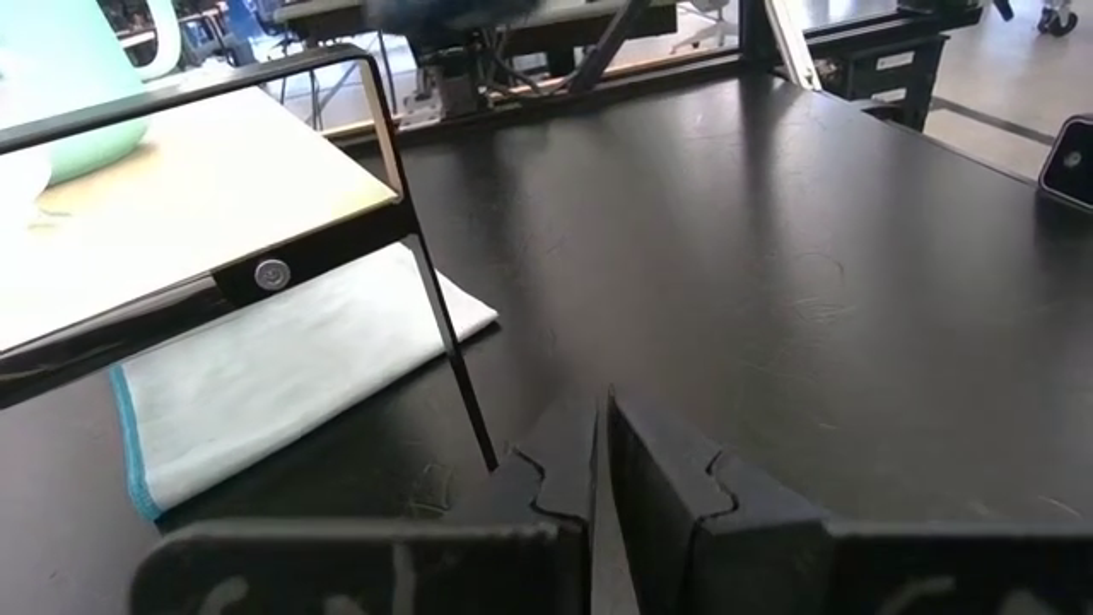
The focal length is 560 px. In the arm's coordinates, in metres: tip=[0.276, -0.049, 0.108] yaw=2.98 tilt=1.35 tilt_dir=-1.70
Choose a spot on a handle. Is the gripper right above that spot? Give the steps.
Handle: pixel (161, 60)
Where the gripper would land: below the image
Offset right in the image ~ -0.184 m
Offset up in the image ~ 0.197 m
Image right, in the arm's axes = (cos(yaw), sin(yaw)) = (cos(2.98), sin(2.98)) = (-0.987, 0.161)
Image up, in the arm's axes = (-sin(yaw), cos(yaw)) = (-0.161, -0.987)
Move = offset right * image right + offset up * image up = -0.184 * (-0.987, 0.161) + 0.197 * (-0.161, -0.987) = (0.150, -0.224) m
Goal = tip + move = (0.276, -0.049) + (0.150, -0.224) = (0.426, -0.273) m
Length of the move = sqrt(0.150**2 + (-0.224)**2) = 0.270 m
Lined up (within 0.02 m)? 0.270 >= 0.02, so no
